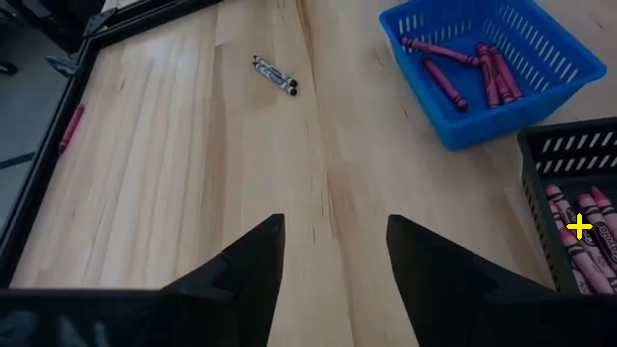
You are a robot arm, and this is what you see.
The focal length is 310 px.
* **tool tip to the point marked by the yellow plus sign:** 8.0 inches
